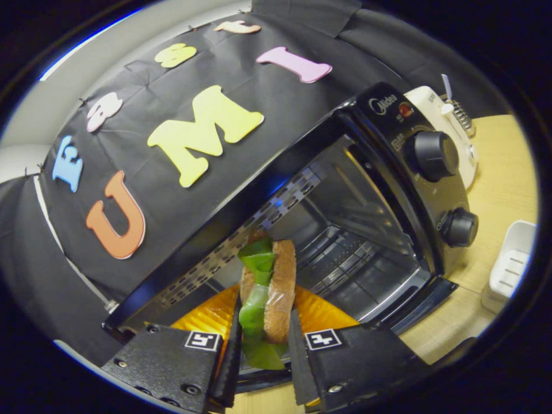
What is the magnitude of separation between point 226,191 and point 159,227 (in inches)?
10.87

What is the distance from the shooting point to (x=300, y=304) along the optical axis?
0.311 feet

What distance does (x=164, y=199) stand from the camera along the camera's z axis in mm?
529

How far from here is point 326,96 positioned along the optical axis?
1.724ft

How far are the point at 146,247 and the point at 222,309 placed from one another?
0.63 metres

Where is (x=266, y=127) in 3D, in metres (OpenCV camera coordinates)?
(-0.024, -0.283, 0.532)

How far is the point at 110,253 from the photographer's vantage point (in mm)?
514

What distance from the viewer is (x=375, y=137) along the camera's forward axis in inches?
3.05

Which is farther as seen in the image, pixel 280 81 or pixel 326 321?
pixel 280 81

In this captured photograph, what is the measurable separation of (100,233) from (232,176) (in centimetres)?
64.9

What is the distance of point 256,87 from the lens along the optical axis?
521 millimetres

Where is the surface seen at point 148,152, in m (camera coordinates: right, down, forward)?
(-0.446, -0.225, 0.515)

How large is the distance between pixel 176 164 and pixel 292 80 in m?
0.53

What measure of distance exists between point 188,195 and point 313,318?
55.2cm

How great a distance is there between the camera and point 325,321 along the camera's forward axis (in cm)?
7.4

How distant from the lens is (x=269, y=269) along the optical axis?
0.10 meters

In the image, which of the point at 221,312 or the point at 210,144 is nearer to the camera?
the point at 221,312

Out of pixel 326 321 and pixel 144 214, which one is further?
pixel 144 214

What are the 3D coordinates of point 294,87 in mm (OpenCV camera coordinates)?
(79, -474, 520)

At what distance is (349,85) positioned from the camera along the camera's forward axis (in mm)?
529

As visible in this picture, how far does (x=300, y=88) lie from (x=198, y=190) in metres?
0.53
